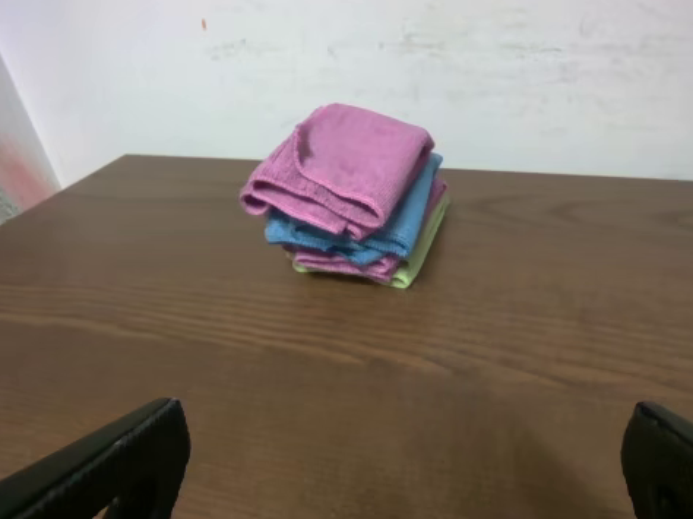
So if I just push forward from here, do I pass within 5 centimetres of the blue cloth at x=288, y=231? Reply YES or NO. Answer: NO
How much approach distance remains between the fingertips and the blue cloth at x=288, y=231? Use a full sentence. Answer: Depth-wise, along the approach, the blue cloth at x=288, y=231 lies in front of the fingers by 28.0 centimetres.
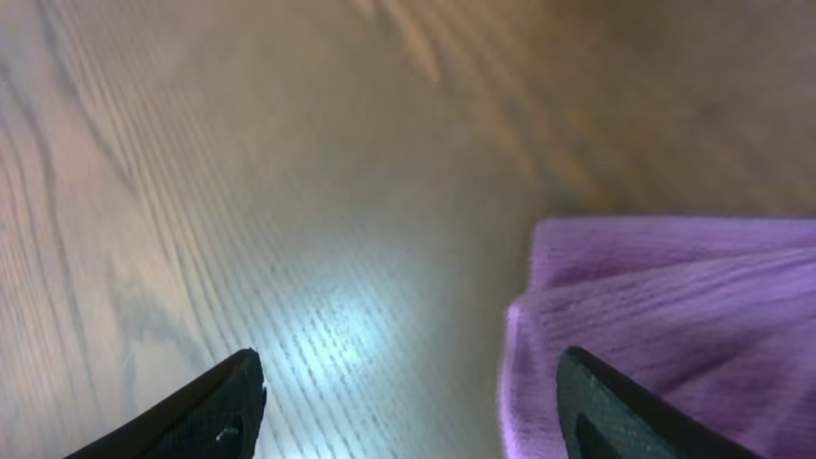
How much approach distance remains between the fingertips and the purple cloth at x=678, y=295? Use a full sentence. Answer: Depth-wise, along the approach, the purple cloth lies in front of the fingers by 5.1 centimetres.
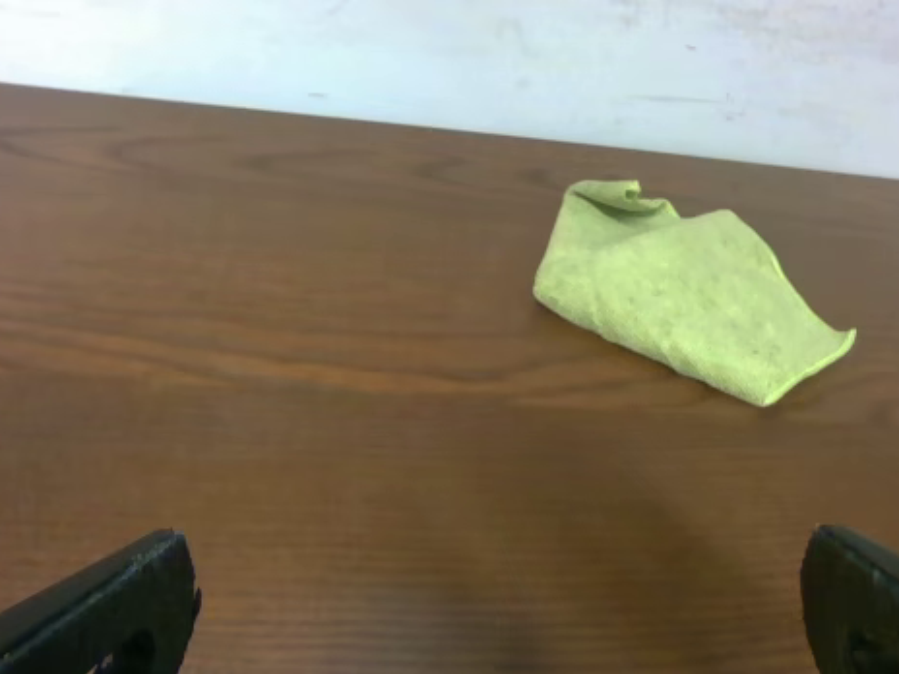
How much approach distance remains between the fingertips and the green cloth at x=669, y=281? Use a full sentence. Answer: Depth-wise, along the approach, the green cloth lies in front of the fingers by 29.6 centimetres.
